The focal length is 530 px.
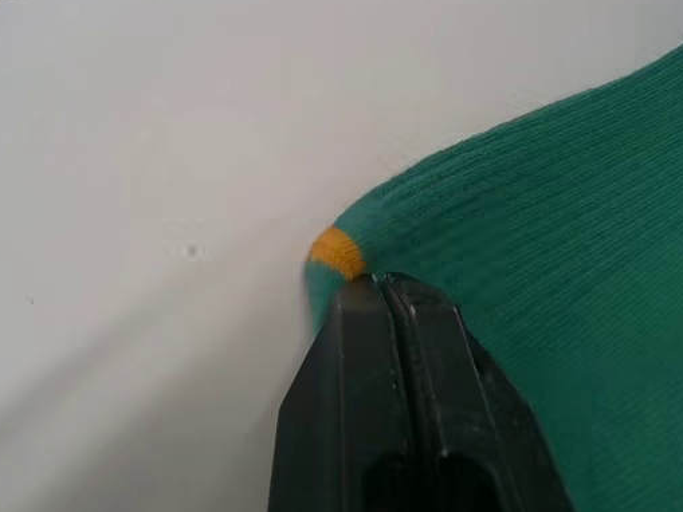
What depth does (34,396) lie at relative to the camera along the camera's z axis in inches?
3.96

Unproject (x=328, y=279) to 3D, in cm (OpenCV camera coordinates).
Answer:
(-0.3, 0.4, 10.0)

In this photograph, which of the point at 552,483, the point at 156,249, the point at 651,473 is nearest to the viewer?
the point at 552,483

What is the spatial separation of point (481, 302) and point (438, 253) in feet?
0.04

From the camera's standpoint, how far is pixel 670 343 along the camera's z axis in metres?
0.11

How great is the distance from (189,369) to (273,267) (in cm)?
2.6

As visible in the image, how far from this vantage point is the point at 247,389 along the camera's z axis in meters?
0.10

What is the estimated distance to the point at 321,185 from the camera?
119 mm

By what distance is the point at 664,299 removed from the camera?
0.11m

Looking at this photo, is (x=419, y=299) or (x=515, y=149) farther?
(x=515, y=149)

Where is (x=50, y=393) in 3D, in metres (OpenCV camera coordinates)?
(-0.055, 0.026, 0.101)

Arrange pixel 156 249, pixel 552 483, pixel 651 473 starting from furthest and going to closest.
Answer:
pixel 156 249 → pixel 651 473 → pixel 552 483

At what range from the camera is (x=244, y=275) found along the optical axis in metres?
0.11

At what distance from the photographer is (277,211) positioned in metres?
0.12

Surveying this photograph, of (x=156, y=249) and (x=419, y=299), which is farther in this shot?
(x=156, y=249)

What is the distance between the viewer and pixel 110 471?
0.305 feet

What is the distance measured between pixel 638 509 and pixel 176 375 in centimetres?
8.5

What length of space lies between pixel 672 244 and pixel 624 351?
30 mm

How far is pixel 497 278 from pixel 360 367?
2.00 inches

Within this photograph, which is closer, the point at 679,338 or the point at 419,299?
the point at 419,299

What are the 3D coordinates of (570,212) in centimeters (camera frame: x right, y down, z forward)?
(4.9, -0.9, 11.4)

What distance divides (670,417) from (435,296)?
0.184 feet

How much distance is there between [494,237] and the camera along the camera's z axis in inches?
4.24
